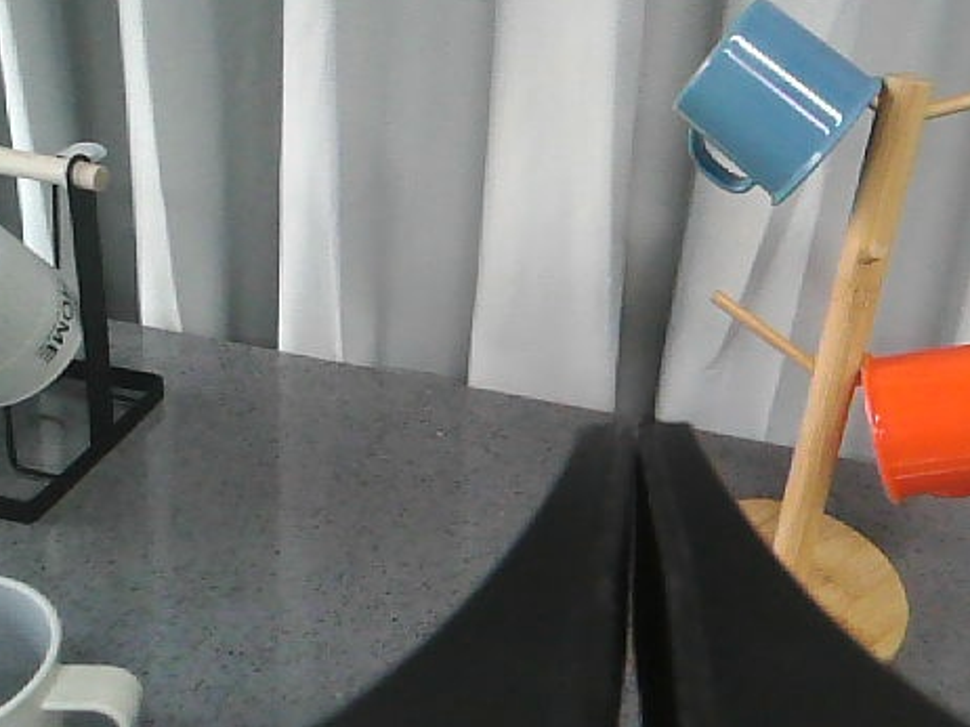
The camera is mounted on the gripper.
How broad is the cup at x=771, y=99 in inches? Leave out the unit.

2.6

